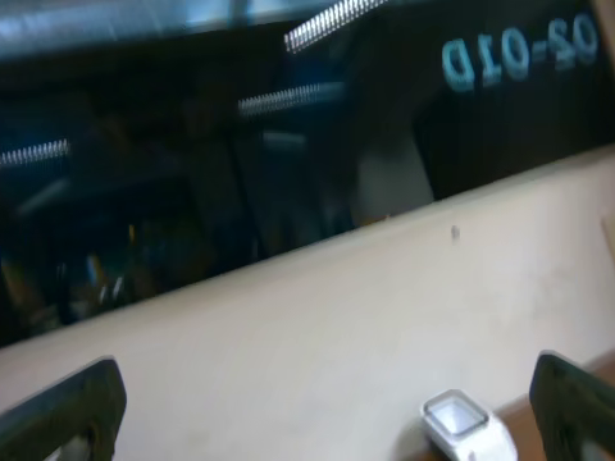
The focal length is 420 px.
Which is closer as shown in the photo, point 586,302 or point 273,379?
point 273,379

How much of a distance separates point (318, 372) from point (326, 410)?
2.50 inches

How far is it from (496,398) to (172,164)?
70.1 cm

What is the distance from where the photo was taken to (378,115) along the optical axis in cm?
75.6

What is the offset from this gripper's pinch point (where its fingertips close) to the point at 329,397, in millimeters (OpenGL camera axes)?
(33, -241, -585)

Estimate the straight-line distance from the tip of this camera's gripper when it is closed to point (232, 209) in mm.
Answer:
599

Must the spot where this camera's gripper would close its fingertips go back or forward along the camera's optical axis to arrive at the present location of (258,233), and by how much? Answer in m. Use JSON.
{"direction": "forward", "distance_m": 0.588}

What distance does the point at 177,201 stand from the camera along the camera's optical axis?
25.96 inches

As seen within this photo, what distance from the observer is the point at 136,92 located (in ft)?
2.162

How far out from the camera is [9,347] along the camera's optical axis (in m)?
0.593

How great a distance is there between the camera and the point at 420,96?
0.780 metres

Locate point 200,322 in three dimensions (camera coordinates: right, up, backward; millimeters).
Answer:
(-164, -141, -651)

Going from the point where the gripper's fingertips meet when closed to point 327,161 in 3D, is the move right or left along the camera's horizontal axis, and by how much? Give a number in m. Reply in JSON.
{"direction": "right", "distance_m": 0.031}

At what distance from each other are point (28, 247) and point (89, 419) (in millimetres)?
631

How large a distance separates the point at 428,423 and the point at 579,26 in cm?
91.5

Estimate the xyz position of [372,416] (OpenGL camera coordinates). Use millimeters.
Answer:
(109, -313, -691)

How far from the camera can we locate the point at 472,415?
2.040 feet

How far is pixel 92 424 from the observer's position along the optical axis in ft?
0.281

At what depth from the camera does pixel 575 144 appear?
2.820 feet

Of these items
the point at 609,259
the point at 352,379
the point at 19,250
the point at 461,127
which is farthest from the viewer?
the point at 609,259

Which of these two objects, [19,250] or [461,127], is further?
[461,127]

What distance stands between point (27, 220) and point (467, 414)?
0.710 m

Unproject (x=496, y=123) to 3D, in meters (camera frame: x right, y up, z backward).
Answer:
(0.380, 0.215, -0.815)

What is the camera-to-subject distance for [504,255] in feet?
2.568

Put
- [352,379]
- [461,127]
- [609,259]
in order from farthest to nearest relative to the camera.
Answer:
1. [609,259]
2. [461,127]
3. [352,379]

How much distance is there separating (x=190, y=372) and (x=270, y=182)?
12.68 inches

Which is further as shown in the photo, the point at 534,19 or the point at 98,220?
the point at 534,19
